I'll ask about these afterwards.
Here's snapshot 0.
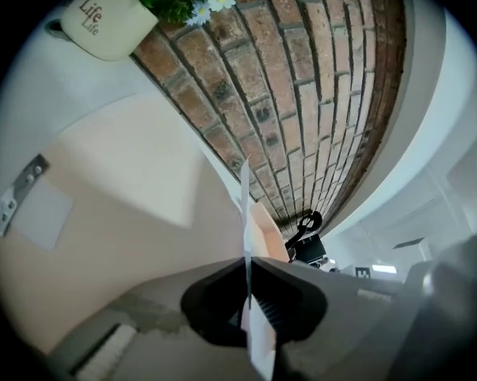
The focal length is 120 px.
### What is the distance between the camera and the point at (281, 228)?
Approx. 100.6 cm

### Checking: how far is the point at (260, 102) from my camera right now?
Approx. 21.7 cm

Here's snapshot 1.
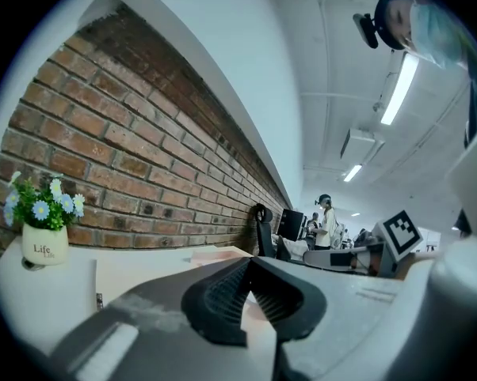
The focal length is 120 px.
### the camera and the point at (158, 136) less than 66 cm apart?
Yep

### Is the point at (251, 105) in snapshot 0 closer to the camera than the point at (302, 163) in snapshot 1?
Yep

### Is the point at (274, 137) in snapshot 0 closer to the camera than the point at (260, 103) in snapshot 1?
Yep

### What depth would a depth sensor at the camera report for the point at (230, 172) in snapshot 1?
Approx. 70.3 cm

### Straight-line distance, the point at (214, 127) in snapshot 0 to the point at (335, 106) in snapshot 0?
Approx. 32.6 cm

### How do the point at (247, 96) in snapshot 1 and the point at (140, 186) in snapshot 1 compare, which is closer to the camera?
The point at (140, 186) in snapshot 1

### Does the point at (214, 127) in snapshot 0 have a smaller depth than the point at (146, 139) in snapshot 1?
Yep

